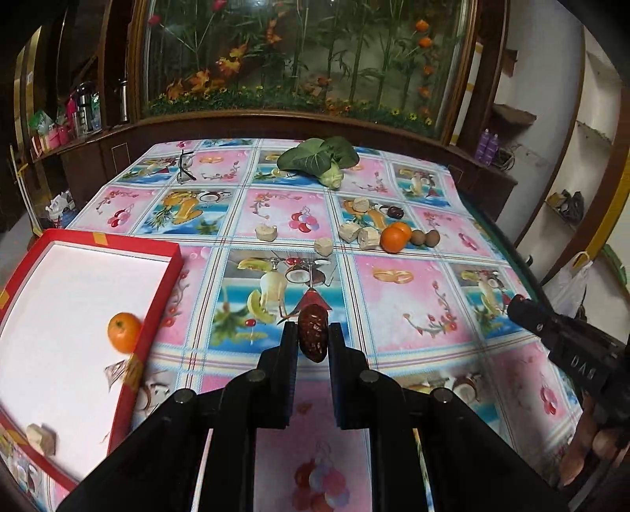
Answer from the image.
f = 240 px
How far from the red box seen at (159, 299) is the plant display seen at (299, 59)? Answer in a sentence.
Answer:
From the plant display seen at (299, 59) to the red box seen at (159, 299) it is 123.6 cm.
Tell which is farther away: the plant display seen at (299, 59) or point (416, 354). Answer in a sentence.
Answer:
When the plant display seen at (299, 59) and point (416, 354) are compared by camera distance, the farther is the plant display seen at (299, 59).
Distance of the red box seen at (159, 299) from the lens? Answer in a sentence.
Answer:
Relative to the camera, the red box seen at (159, 299) sits at a depth of 17.7 cm.
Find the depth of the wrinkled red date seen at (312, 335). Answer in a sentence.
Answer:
The wrinkled red date seen at (312, 335) has a depth from the camera of 11.0 cm.
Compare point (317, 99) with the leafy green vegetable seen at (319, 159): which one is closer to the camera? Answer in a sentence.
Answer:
Of the two, point (317, 99) and the leafy green vegetable seen at (319, 159), the one nearest the camera is the leafy green vegetable seen at (319, 159).
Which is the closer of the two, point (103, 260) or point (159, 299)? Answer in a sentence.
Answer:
Comparing how far point (103, 260) and point (159, 299) are from the camera, the nearer is point (159, 299).
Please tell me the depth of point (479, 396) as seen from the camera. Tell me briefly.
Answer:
Along the camera's viewing axis, point (479, 396) is 16.4 cm out.
